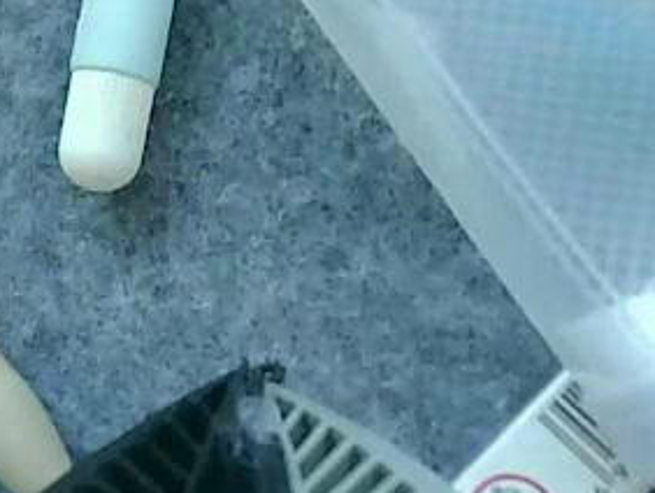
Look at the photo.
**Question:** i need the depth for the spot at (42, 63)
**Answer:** Roughly 14.3 centimetres.

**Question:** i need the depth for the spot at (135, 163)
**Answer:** Roughly 13.5 centimetres.

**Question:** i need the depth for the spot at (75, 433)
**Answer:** Roughly 13.8 centimetres.

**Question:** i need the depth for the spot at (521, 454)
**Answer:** Roughly 11.5 centimetres.

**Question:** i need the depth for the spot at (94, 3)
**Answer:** Roughly 13.4 centimetres.

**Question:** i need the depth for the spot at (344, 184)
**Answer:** Roughly 13.7 centimetres.

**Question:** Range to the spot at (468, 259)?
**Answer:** Roughly 13.4 centimetres.

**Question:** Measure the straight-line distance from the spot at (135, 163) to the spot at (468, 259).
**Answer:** Roughly 4.5 centimetres.

